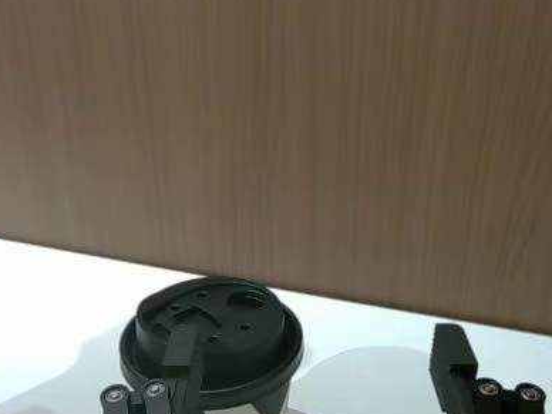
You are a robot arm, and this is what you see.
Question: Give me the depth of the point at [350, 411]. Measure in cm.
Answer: roughly 35.7 centimetres

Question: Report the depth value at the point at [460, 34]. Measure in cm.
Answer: roughly 37.7 centimetres

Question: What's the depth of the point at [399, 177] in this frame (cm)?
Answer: roughly 42.9 centimetres

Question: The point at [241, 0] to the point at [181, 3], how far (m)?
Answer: roughly 0.050 metres

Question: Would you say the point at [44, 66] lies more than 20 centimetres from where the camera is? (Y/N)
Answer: Y

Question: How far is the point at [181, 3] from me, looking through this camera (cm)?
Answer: roughly 43.5 centimetres

